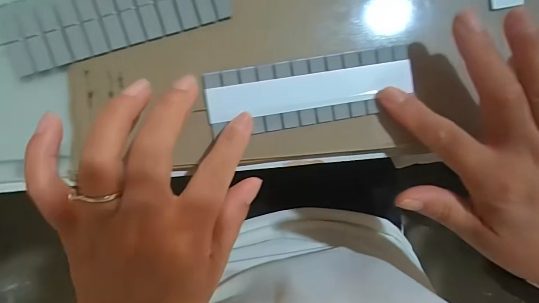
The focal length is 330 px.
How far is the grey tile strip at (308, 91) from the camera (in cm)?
20.1
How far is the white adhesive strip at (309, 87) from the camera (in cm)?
20.1
